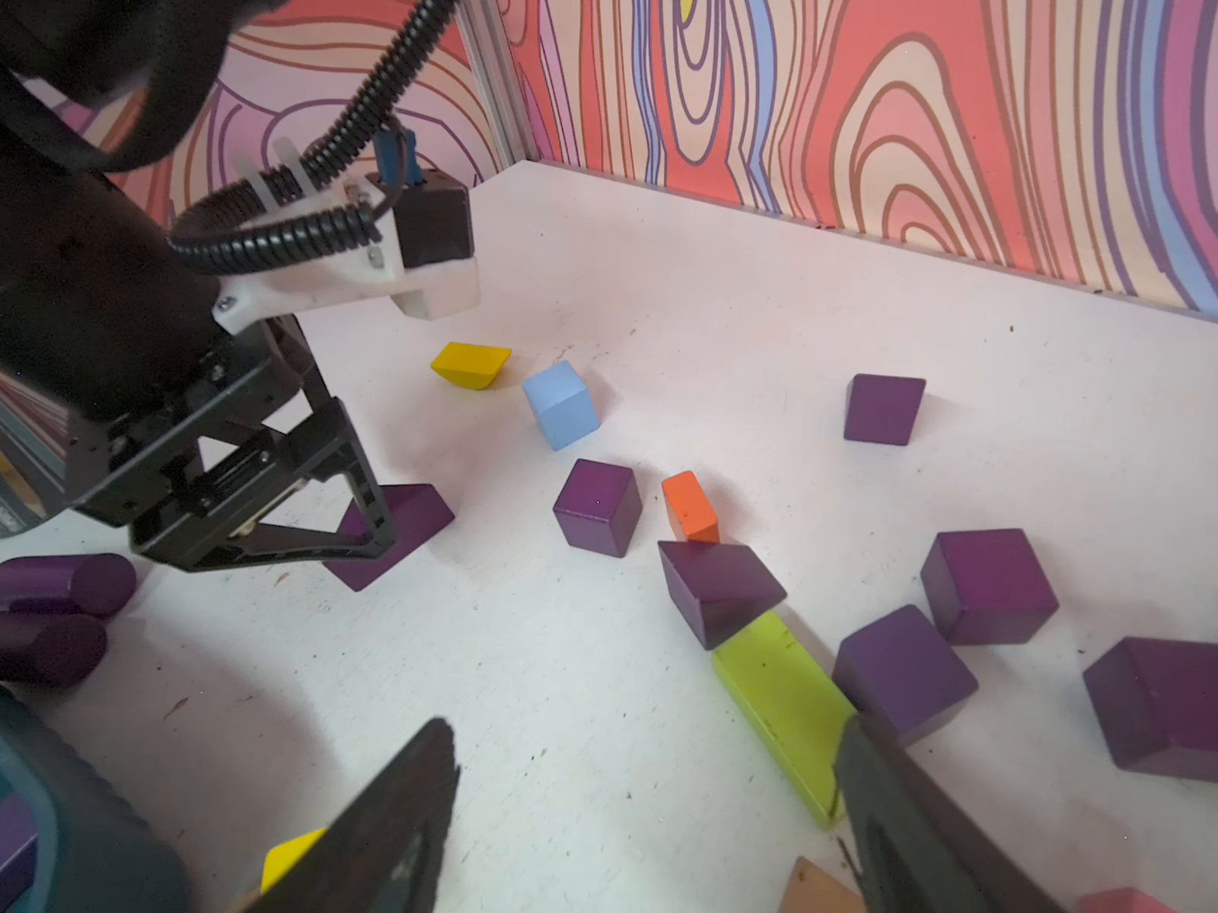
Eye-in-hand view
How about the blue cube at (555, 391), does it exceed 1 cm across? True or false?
True
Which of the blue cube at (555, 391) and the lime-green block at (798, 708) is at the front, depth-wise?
lime-green block
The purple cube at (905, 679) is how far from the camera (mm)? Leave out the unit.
164
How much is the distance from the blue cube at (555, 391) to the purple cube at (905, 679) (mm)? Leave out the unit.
206
